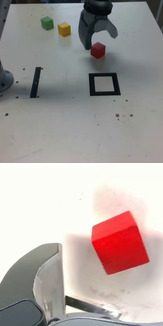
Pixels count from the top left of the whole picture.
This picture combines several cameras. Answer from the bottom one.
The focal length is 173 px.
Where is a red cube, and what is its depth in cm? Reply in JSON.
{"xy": [120, 242], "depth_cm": 14.9}
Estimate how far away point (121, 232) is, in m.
0.145
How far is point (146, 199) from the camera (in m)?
0.165
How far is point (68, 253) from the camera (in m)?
0.211
